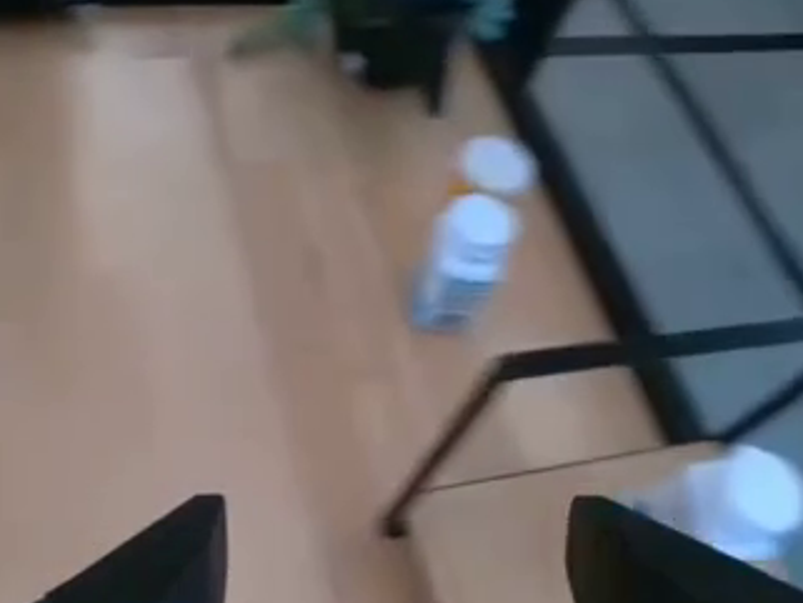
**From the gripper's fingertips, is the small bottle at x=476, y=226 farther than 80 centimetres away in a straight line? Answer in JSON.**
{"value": false}

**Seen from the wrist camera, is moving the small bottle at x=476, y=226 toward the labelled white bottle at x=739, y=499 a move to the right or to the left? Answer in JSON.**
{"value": "right"}

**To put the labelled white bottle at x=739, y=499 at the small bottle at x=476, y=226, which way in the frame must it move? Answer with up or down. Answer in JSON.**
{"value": "up"}

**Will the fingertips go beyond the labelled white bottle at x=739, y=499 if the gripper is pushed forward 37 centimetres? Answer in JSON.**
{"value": true}

